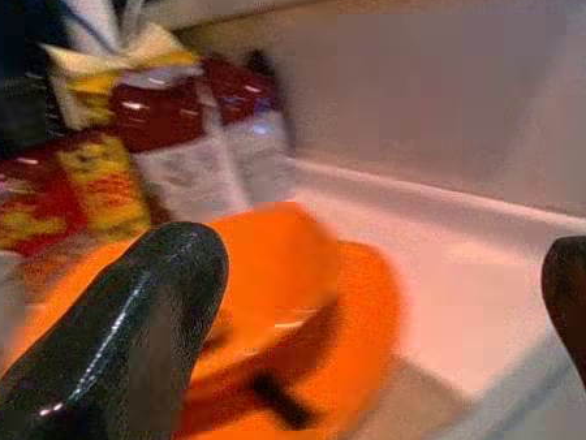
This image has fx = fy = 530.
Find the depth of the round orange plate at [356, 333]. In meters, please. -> about 0.320 m
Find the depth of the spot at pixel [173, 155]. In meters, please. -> about 0.493 m
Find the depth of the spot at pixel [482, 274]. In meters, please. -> about 0.362 m
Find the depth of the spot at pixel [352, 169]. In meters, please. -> about 0.512 m
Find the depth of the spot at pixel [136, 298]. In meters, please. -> about 0.072 m
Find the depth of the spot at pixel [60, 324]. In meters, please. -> about 0.069 m
